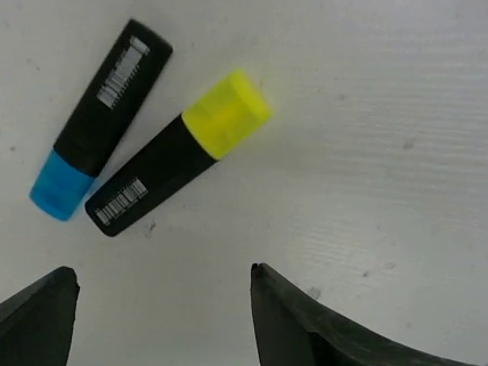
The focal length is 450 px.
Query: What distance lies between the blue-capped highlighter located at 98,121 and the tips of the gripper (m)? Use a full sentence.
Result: The distance from the fingertips to the blue-capped highlighter located at 98,121 is 0.094 meters.
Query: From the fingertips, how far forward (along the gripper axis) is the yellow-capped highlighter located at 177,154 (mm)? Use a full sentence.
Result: Along where the gripper points, the separation between its tips and the yellow-capped highlighter located at 177,154 is 72 millimeters.
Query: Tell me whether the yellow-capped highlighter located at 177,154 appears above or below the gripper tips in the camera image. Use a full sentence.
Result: The yellow-capped highlighter located at 177,154 appears above the gripper tips in the camera image.
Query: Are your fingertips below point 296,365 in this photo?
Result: No.
